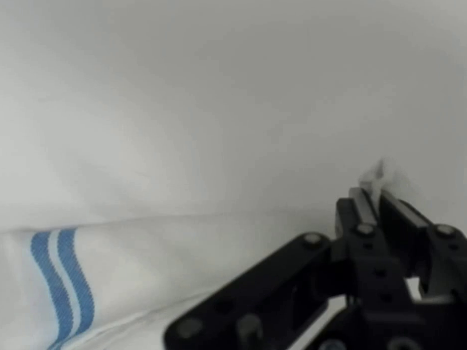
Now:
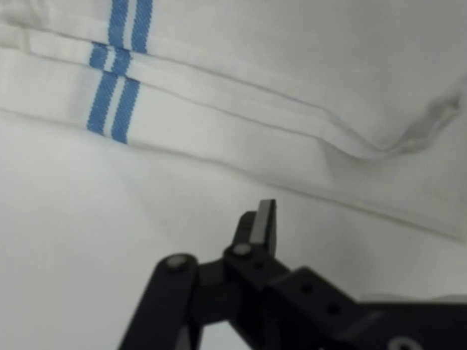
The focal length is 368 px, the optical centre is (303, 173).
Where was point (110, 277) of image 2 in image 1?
out of view
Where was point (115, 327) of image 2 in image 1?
out of view
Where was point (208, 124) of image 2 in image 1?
out of view
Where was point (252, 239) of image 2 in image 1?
on the gripper
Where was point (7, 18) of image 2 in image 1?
out of view
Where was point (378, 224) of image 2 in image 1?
out of view
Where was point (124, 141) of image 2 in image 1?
out of view
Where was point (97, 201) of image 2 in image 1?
out of view
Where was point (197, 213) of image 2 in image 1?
out of view
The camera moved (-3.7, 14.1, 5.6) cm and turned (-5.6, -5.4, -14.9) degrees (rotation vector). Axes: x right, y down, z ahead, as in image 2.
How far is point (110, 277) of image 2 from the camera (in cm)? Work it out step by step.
Match in image 1: out of view, so can't triangulate
Depth by eye ≈ 29.7 cm
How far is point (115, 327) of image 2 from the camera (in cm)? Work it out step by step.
Match in image 1: out of view, so can't triangulate
Depth by eye ≈ 31.5 cm
